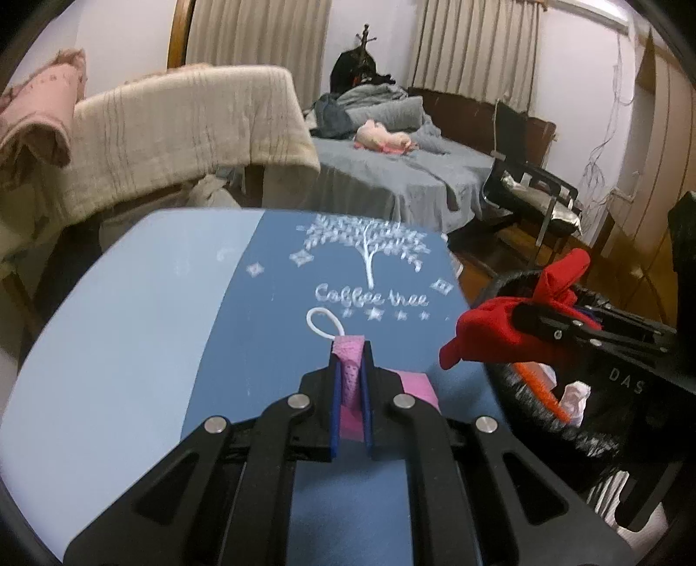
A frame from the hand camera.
- Compare the spot at x=349, y=378 with the point at x=372, y=276: which one is closer to the camera?
- The spot at x=349, y=378
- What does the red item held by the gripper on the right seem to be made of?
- It seems to be made of soft fabric.
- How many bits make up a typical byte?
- Eight bits
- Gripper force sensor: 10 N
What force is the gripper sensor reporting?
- 10 N
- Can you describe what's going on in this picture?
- Robot grippers are working over a blue table, one holding something pink and another holding a red cloth item near a black bin, with a bed and a chair in the background.
- Do you think the blue table at x=130, y=326 or the black chair at x=535, y=196 is closer to the camera?
- The blue table
